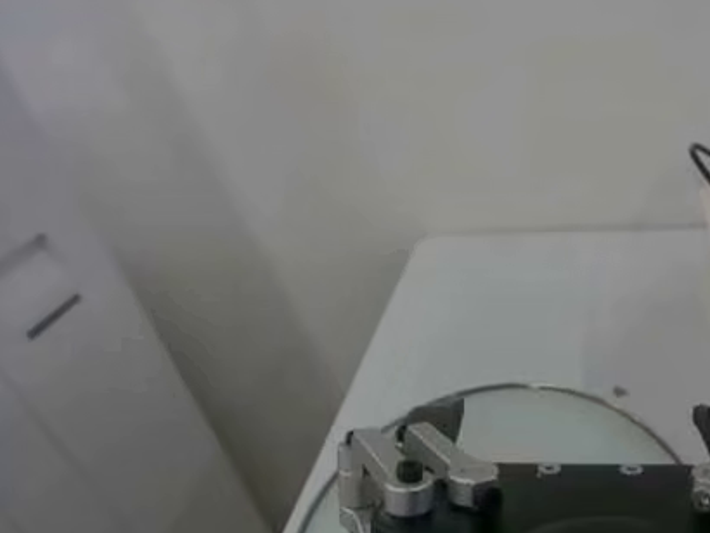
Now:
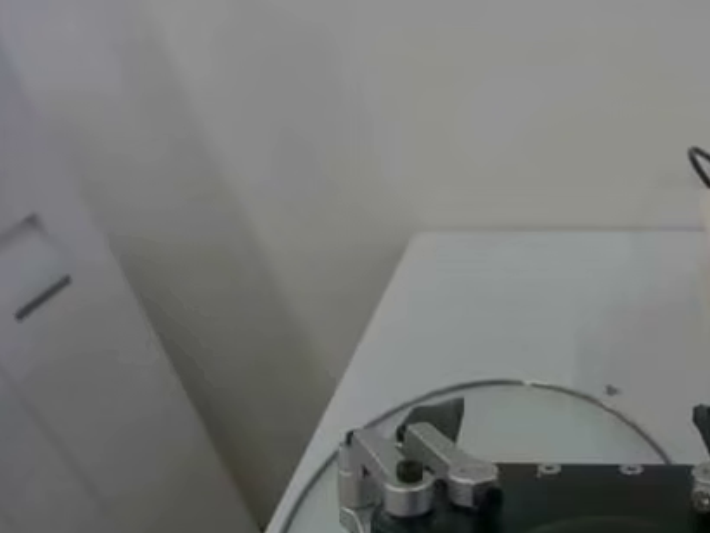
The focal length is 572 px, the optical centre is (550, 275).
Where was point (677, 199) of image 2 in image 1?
[680, 196]
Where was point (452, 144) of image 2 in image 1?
[453, 148]
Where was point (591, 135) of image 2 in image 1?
[591, 135]
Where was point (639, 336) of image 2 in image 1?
[646, 335]
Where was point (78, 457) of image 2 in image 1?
[92, 471]
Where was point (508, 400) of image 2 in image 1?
[516, 403]
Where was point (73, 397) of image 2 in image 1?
[85, 411]
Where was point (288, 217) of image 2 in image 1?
[292, 226]
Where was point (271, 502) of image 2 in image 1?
[284, 510]
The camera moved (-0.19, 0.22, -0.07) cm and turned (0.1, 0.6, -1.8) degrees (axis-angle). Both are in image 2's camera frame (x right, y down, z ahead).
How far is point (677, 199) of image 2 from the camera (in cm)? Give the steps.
In image 1: (680, 196)
Lens distortion: small
Without the rotation = (680, 196) rotated by (-0.1, -0.6, 1.8) degrees = (676, 201)
Shift in y = 201 - 199 = 2 px, too small to triangulate
Depth ≈ 69.3 cm
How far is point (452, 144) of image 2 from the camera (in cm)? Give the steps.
In image 1: (453, 148)
Lens distortion: small
Without the rotation = (453, 148) rotated by (-0.1, -0.6, 1.8) degrees = (451, 146)
Shift in y = 146 - 144 = 2 px, too small to triangulate
Depth ≈ 66.5 cm
